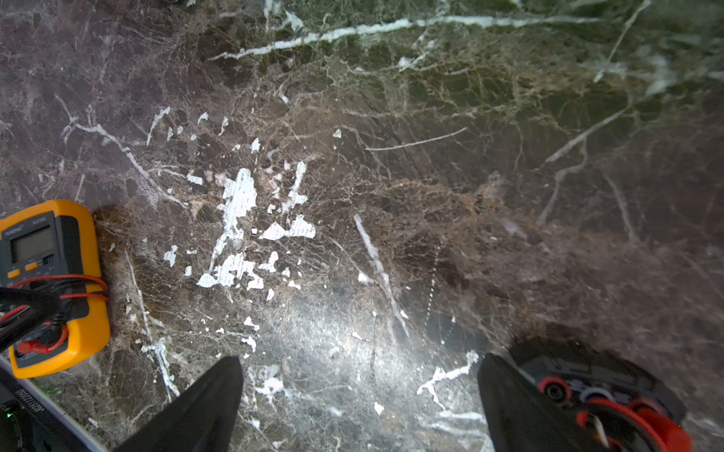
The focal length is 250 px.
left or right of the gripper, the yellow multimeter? Left
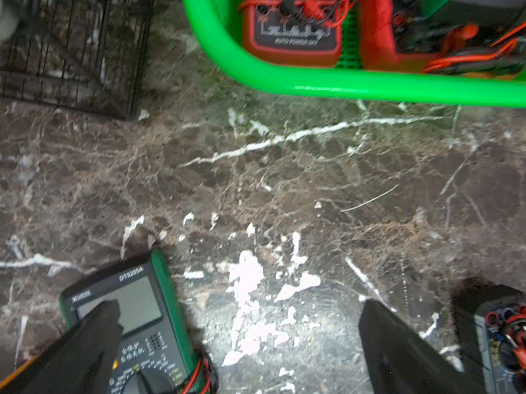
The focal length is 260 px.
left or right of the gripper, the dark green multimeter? Left
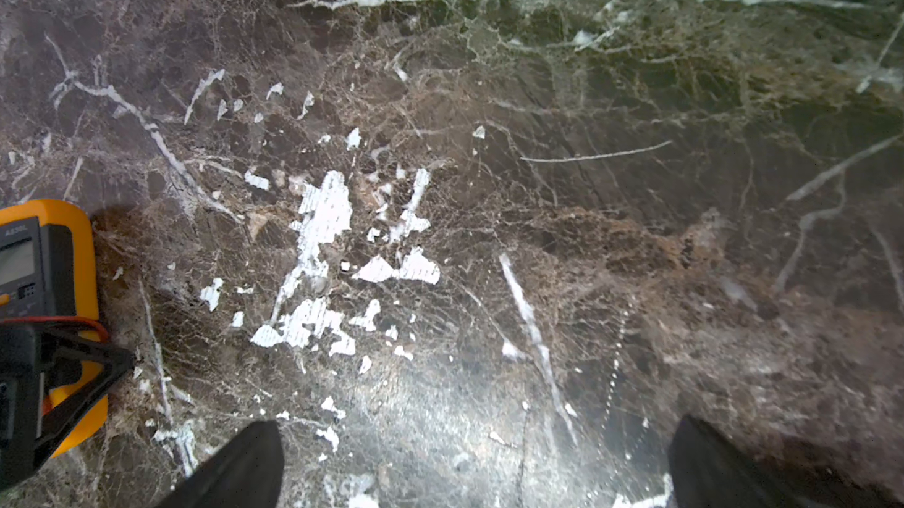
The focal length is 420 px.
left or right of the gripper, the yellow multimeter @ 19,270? Left
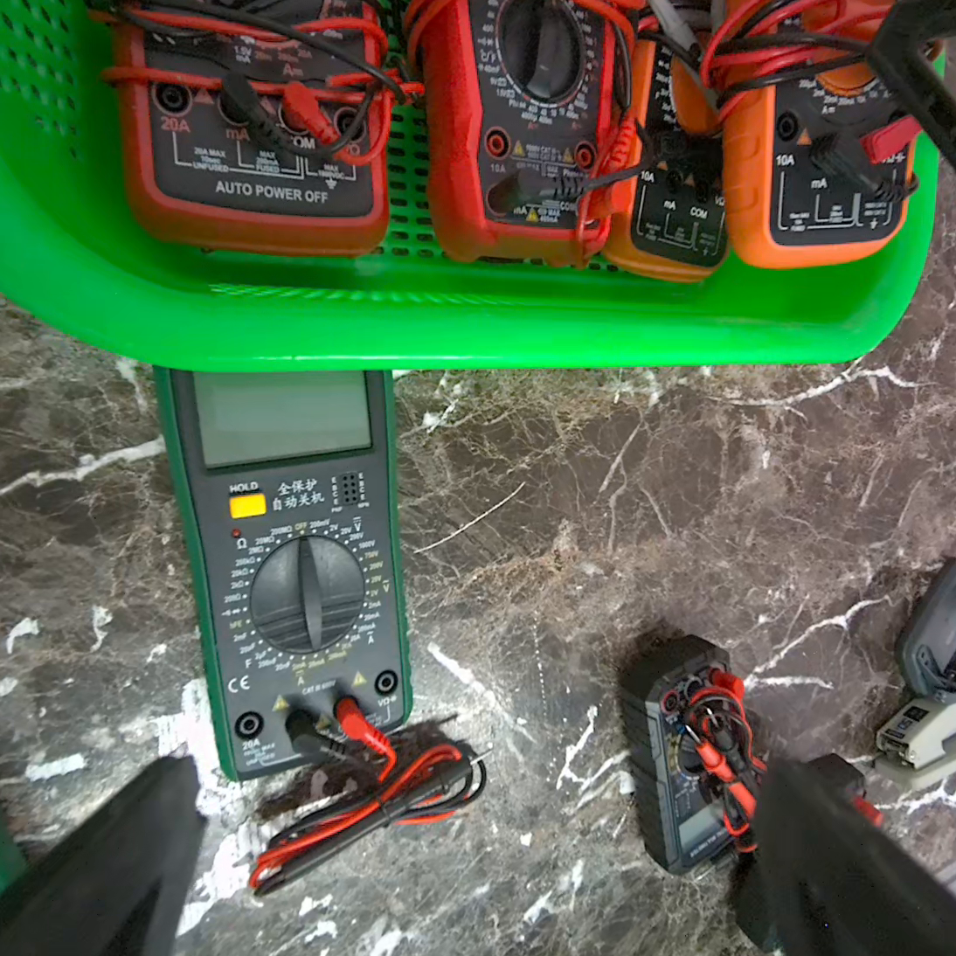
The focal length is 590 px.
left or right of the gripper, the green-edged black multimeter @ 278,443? Left
